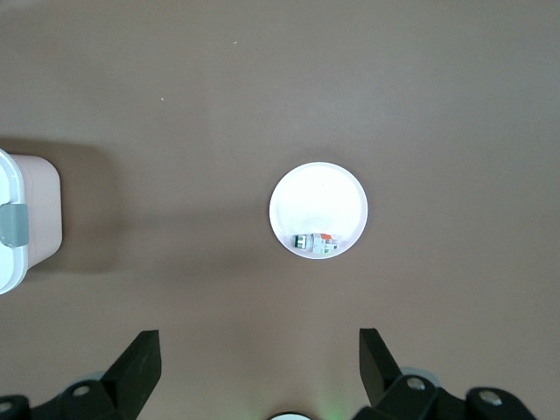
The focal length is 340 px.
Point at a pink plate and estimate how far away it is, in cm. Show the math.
Location: (319, 206)
Edge pixels: (269, 210), (367, 210)
Apparent span = 367 − 269 = 98 px
True span ≈ 18.8 cm
Depth = focal length × true span / apparent span = 340 × 18.8 / 98 = 65.2 cm
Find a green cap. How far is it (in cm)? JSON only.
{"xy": [315, 242], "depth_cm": 62.8}
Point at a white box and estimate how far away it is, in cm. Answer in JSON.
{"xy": [26, 220], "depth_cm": 51.1}
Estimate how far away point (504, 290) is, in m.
0.682
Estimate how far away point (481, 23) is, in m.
0.599
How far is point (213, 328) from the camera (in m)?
0.694
